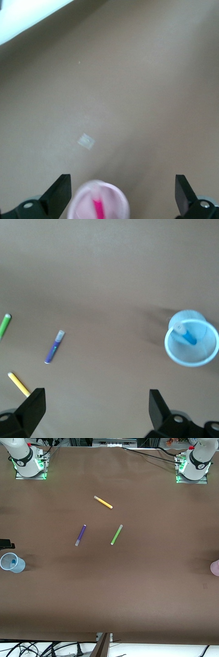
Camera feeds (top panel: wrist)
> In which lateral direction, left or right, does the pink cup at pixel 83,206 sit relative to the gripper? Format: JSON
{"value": "left"}
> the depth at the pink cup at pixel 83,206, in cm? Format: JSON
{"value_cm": 31.2}
